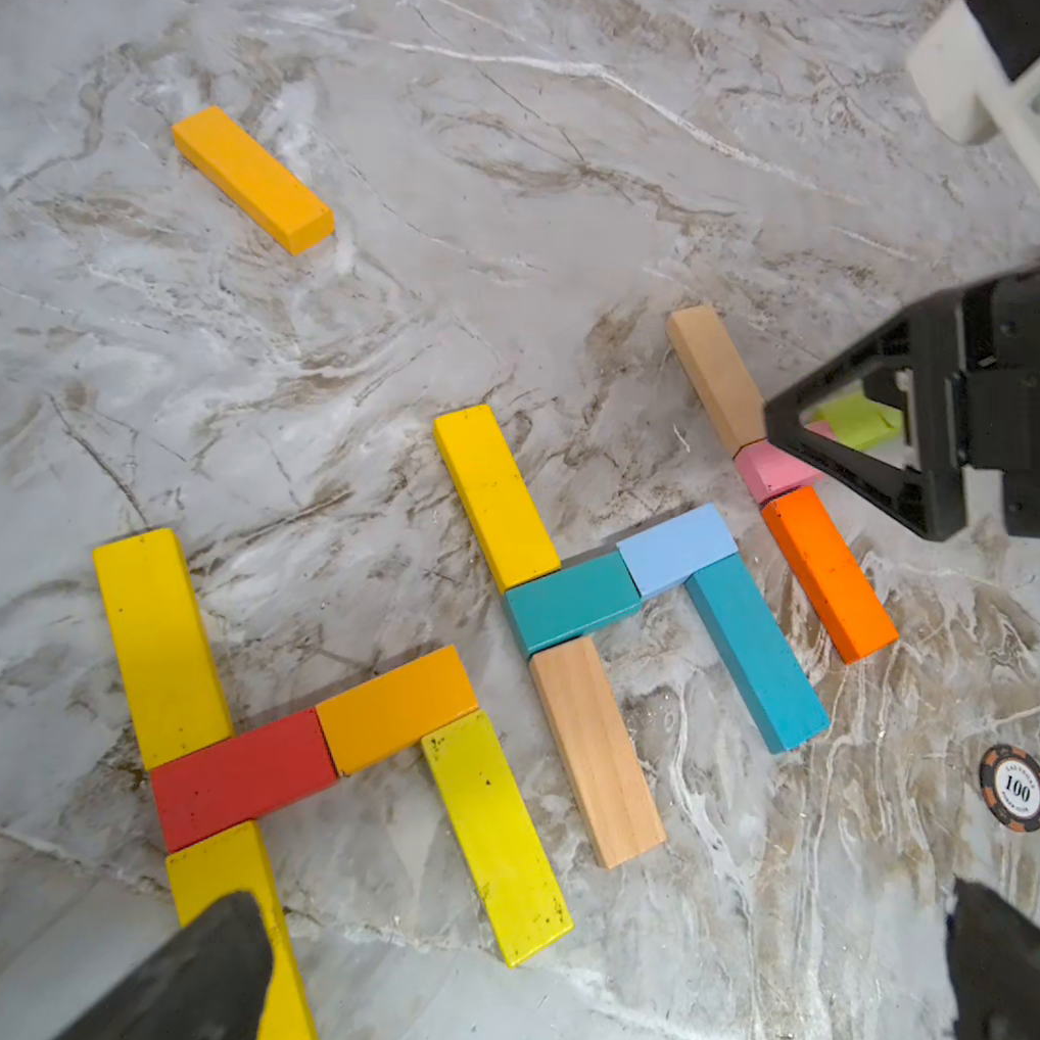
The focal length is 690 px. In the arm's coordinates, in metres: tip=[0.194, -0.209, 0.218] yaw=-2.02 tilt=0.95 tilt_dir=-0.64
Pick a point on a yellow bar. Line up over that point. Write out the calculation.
Yellow bar: at (497, 835)
Going straight down, the gripper lands at: (468, 905)
Gap right in the picture ≈ 0.008 m
Gap up in the picture ≈ 0.024 m
Picture right, in the arm's axes = (cos(yaw), sin(yaw)) = (cos(-2.02), sin(-2.02)) = (-0.434, -0.901)
Picture up, in the arm's axes = (-sin(yaw), cos(yaw)) = (0.901, -0.434)
Move = gap right × picture right + gap up × picture up = 0.008 × (-0.434, -0.901) + 0.024 × (0.901, -0.434) = (0.018, -0.018) m
Goal = tip + move = (0.194, -0.209) + (0.018, -0.018) = (0.212, -0.227) m
Distance to move = √(0.018² + (-0.018)²) = 0.025 m
Lined up before the move (within 0.02 m)? 0.025 ≥ 0.02, so no
